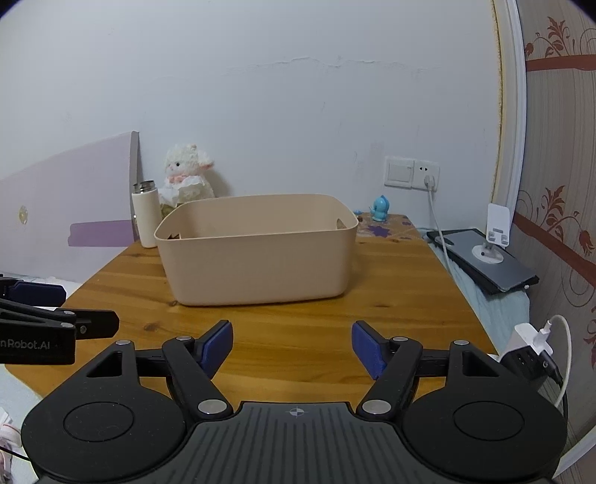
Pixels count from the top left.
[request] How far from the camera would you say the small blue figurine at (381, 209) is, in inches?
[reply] The camera is 28.3 in from the small blue figurine at (381, 209).
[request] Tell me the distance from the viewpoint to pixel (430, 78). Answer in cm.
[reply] Depth: 60.1 cm.
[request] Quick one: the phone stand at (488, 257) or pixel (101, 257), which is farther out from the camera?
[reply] Pixel (101, 257) is farther.
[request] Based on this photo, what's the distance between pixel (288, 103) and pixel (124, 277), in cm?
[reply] Somewhere around 60.6 cm.
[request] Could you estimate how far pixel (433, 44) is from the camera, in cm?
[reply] 54.5 cm or so.
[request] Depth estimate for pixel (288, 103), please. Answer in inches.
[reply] The depth is 27.0 in.
